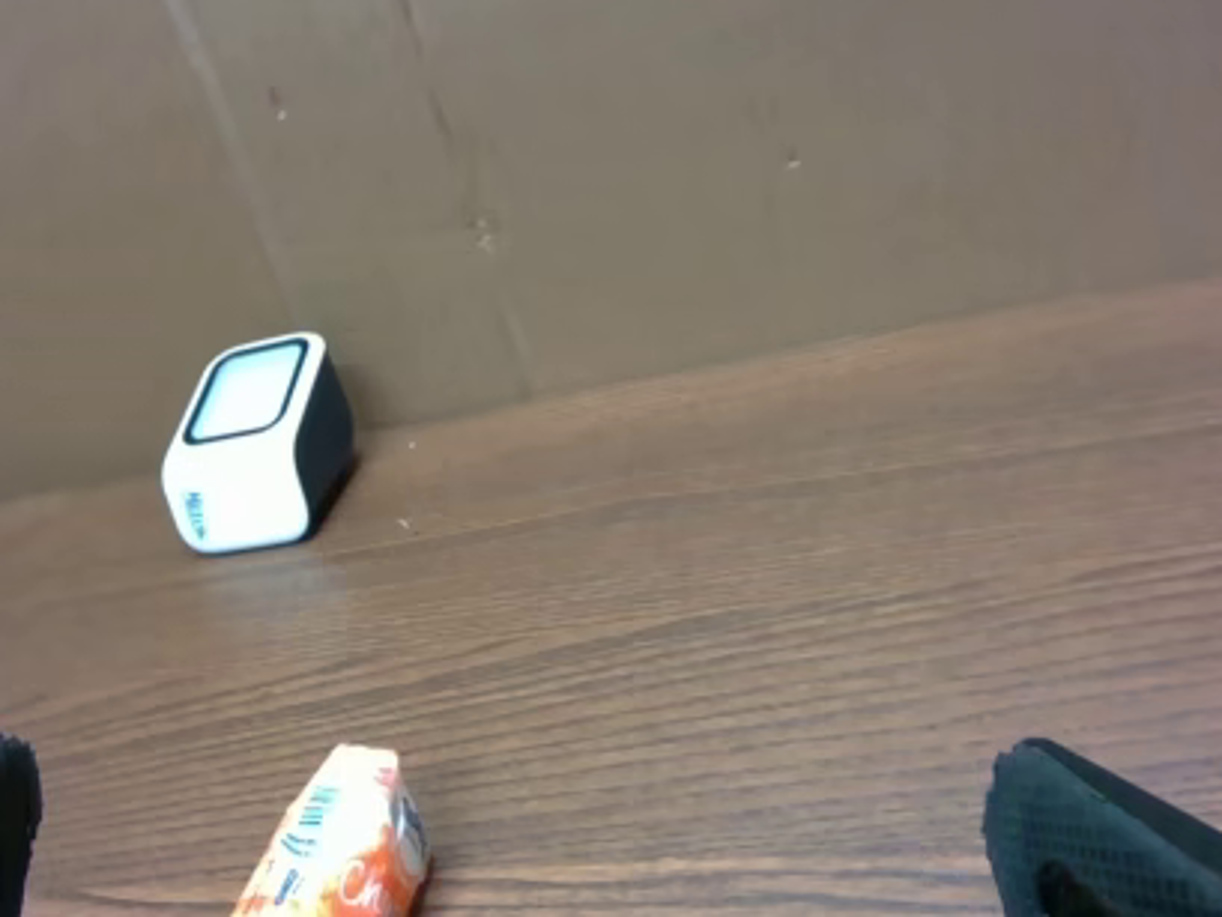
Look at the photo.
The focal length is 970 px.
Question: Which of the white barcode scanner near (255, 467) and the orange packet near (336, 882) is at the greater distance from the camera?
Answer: the white barcode scanner

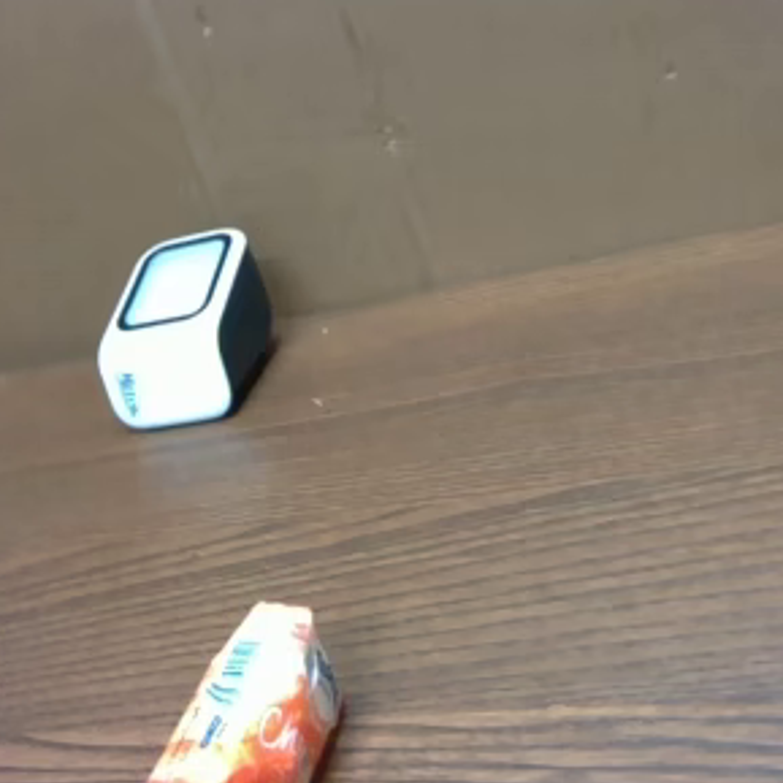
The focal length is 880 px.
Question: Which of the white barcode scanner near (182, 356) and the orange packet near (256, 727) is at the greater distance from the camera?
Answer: the white barcode scanner

